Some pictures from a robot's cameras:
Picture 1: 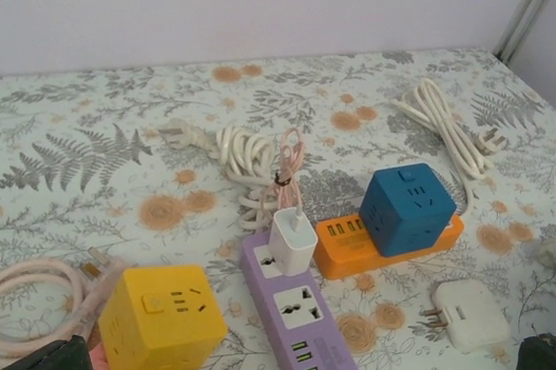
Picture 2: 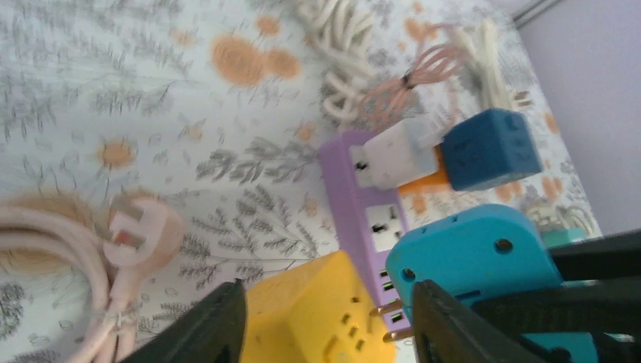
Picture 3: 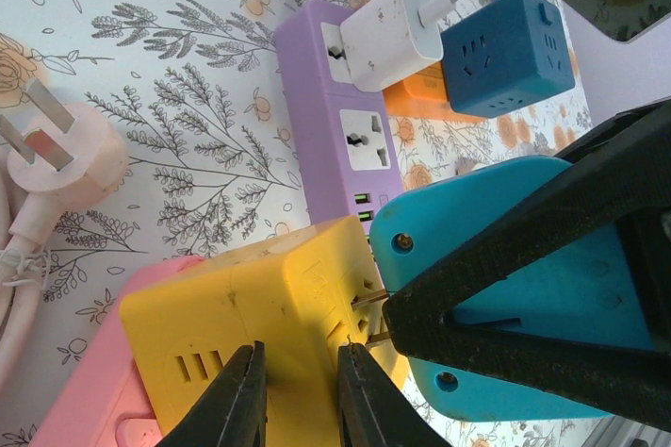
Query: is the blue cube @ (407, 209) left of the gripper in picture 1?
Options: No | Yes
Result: No
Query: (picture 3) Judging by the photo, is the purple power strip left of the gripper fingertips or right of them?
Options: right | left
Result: right
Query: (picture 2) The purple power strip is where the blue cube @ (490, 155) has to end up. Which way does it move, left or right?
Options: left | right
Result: left
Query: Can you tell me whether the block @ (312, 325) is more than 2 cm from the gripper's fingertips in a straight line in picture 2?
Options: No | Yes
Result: Yes
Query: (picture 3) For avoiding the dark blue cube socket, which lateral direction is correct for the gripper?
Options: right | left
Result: left
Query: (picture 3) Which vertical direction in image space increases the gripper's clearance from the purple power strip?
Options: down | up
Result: down
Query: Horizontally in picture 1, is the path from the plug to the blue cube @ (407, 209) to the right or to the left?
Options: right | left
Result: right
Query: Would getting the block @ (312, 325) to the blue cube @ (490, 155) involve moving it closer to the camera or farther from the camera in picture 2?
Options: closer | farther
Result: farther
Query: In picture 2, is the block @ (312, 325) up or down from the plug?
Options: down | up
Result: down
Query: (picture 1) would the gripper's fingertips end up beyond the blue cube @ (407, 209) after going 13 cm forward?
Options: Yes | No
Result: No
